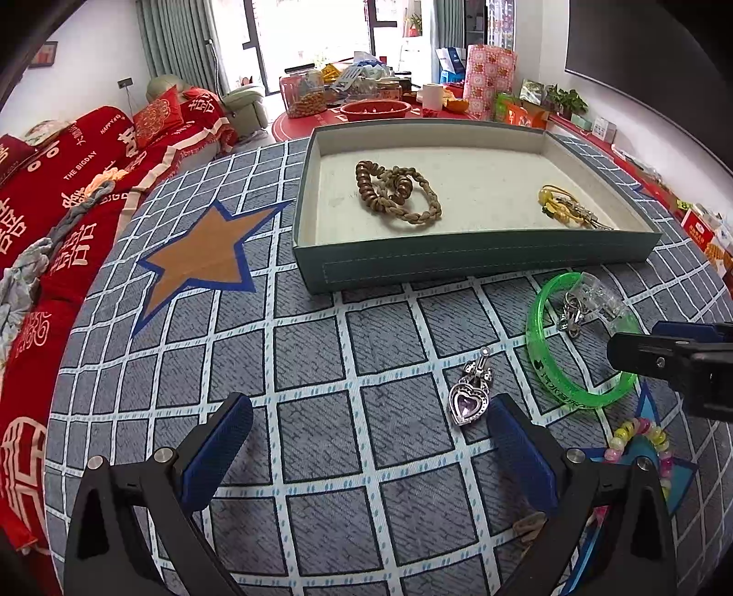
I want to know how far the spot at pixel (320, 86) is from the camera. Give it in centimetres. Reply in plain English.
That's 93.1 cm.

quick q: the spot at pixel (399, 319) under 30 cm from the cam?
Yes

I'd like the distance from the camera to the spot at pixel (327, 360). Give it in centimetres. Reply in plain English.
About 13.4 cm from the camera.

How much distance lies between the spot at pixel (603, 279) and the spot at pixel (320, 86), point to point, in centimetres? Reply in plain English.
Estimated: 130.4 cm.

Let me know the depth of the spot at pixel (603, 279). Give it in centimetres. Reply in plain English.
15.2 cm from the camera.

